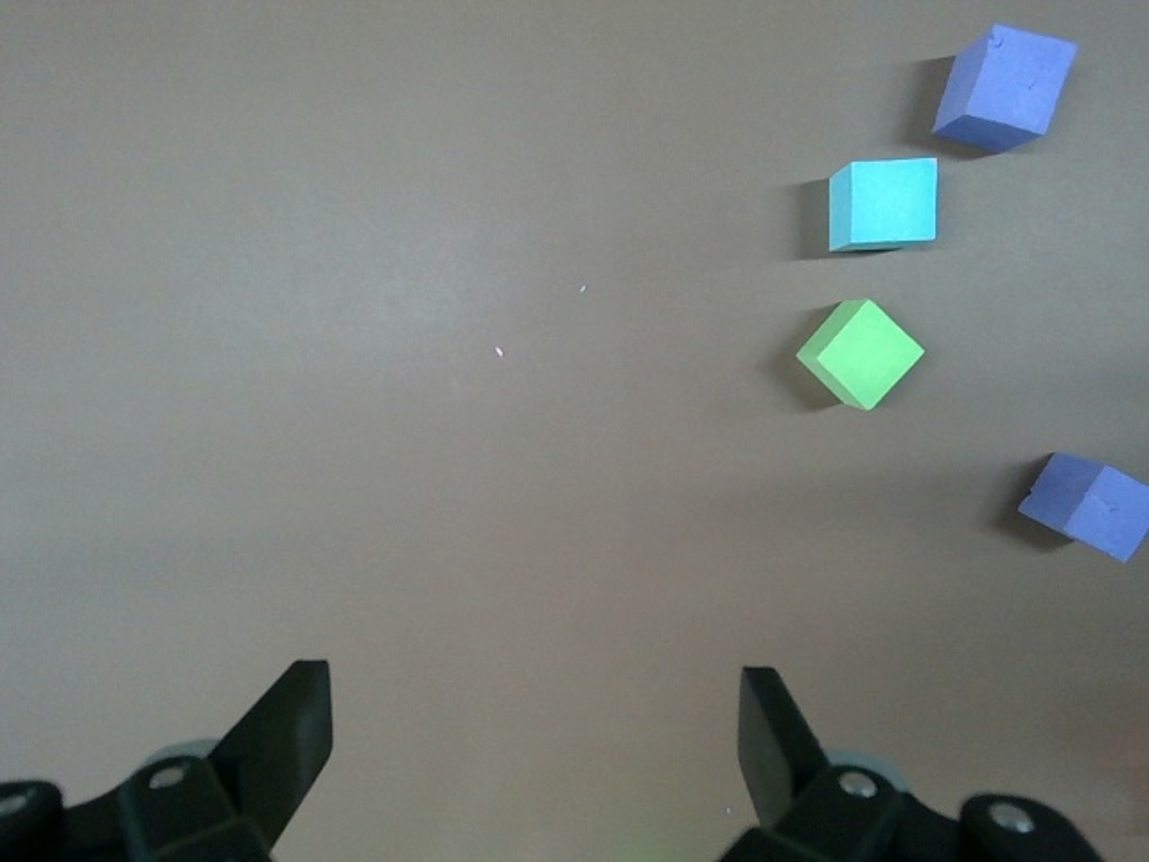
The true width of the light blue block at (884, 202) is 75 millimetres.
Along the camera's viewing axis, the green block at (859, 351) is 526 millimetres out.
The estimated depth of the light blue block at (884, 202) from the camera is 511 millimetres.
